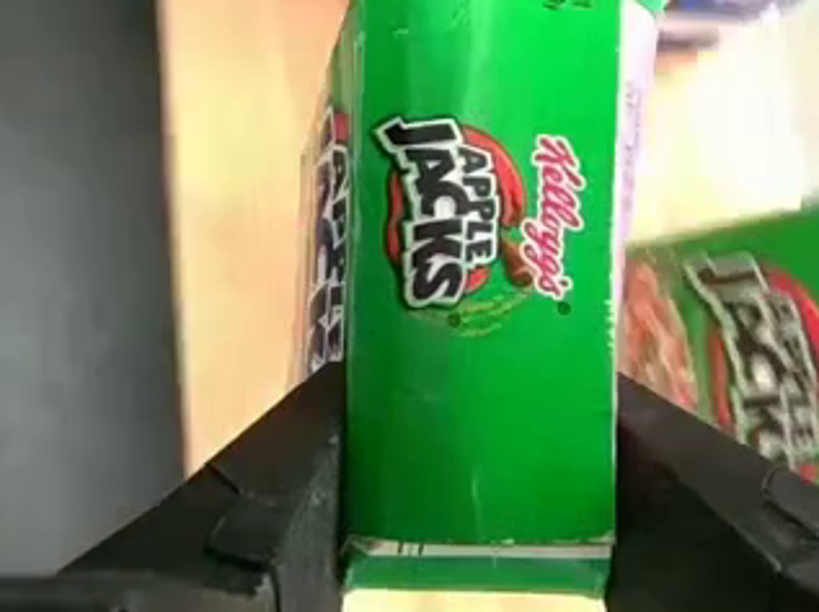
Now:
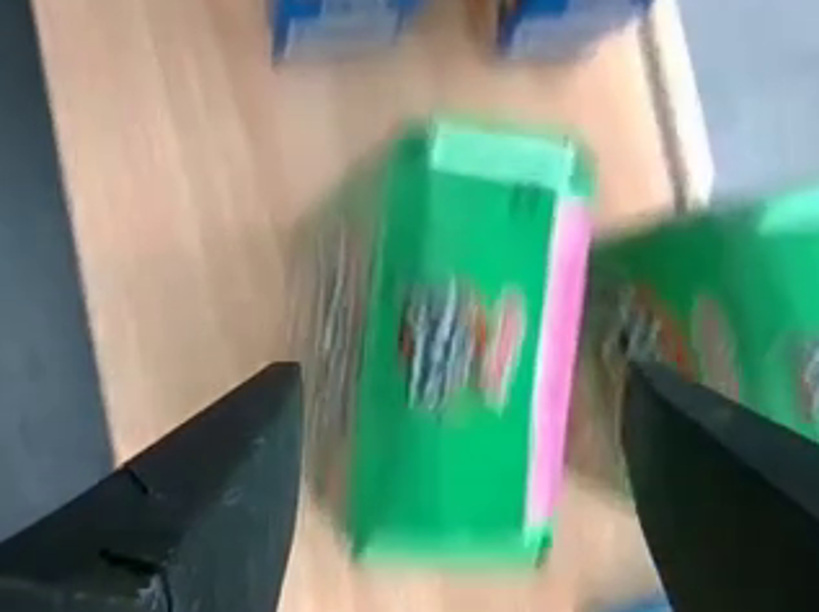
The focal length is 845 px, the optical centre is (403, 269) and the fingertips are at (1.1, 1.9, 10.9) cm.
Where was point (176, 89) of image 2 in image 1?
[295, 47]
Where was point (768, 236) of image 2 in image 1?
out of view
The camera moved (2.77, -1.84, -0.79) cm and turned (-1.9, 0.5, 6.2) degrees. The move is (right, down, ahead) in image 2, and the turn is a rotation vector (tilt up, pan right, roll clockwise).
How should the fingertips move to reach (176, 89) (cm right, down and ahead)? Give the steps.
Match in image 1: (295, 47)
Lens distortion: small
Without the rotation = (295, 47) rotated by (1.9, -0.5, -6.2) degrees = (261, 30)
Shift in x = 261 - 176 = 85 px
Pixels from centre = 261 - 403 = -142 px
Depth = (focal length * move right - pixels from centre * move ahead) / shift = (845 * 2.77 - (-142) * (-0.79)) / 85 = (2340.65 - 112.18) / 85 = 2228.47 / 85 = 26.2 cm
Right of the camera = (x - centre x) * depth / focal length = (176 - 403) * 26.2 / 845 = -7.0 cm
Down from the camera = (y - centre y) * depth / focal length = (89 - 269) * 26.2 / 845 = -5.6 cm
From the fingertips = (right, down, depth) - fingertips = (-7.0, -5.6, 26.2) - (1.1, 1.9, 10.9) = (-8.1, -7.5, 15.3) cm
Is that point where the fingertips would close? no
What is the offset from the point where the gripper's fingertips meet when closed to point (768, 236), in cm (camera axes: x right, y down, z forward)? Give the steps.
Match in image 1: out of view, so can't triangulate
Depth by eye ≈ 15.8 cm
Right of the camera = (x - centre x) * depth / focal length = (768 - 403) * 15.8 / 845 = 6.8 cm
Down from the camera = (y - centre y) * depth / focal length = (236 - 269) * 15.8 / 845 = -0.6 cm
From the fingertips = (right, down, depth) - fingertips = (6.8, -0.6, 15.8) - (1.1, 1.9, 10.9) = (5.7, -2.5, 4.9) cm
Is that point where the fingertips would close? no
